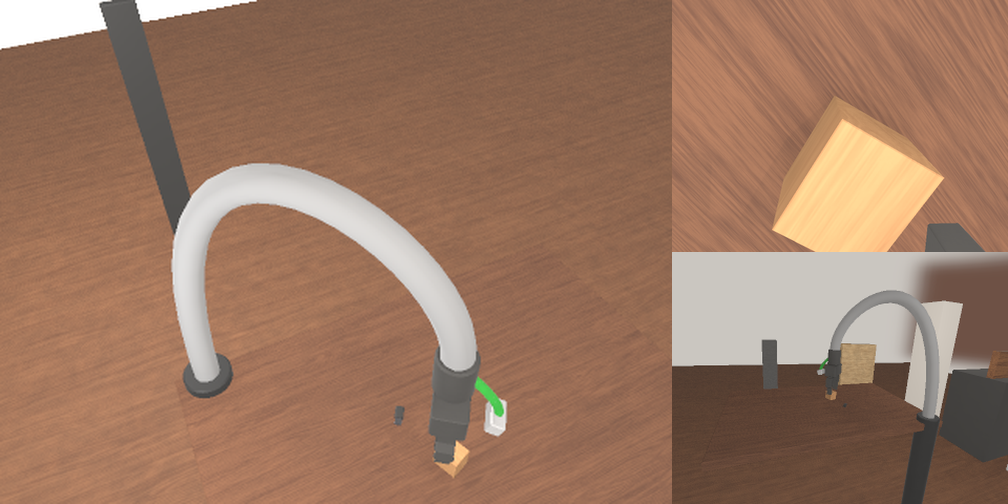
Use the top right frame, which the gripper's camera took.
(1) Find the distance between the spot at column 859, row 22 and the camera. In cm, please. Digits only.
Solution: 11.8
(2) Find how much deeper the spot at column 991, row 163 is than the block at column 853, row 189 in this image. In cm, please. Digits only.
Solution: 4.4
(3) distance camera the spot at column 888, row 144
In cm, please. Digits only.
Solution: 9.2
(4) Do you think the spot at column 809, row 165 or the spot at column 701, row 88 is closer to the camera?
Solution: spot at column 809, row 165
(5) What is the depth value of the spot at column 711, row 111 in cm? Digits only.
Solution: 12.2
